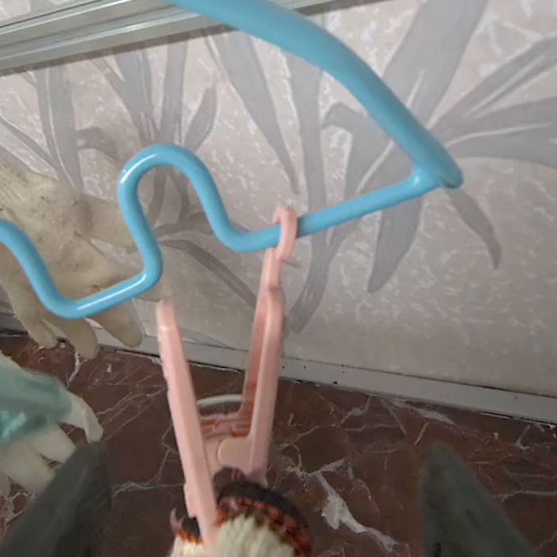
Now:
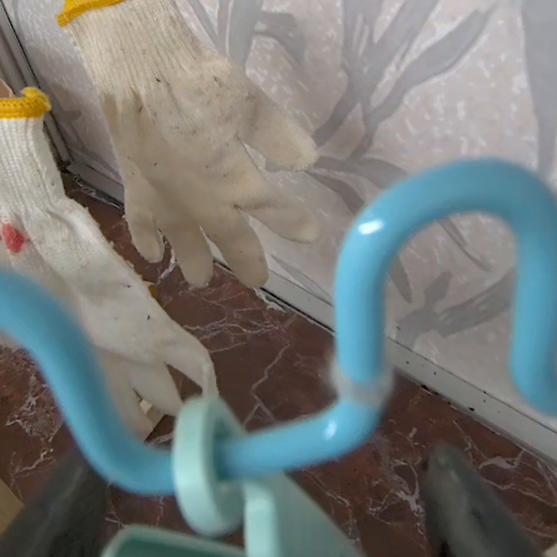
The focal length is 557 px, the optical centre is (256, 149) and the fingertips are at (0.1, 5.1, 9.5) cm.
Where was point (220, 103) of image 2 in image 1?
[52, 214]
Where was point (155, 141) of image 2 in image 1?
[12, 254]
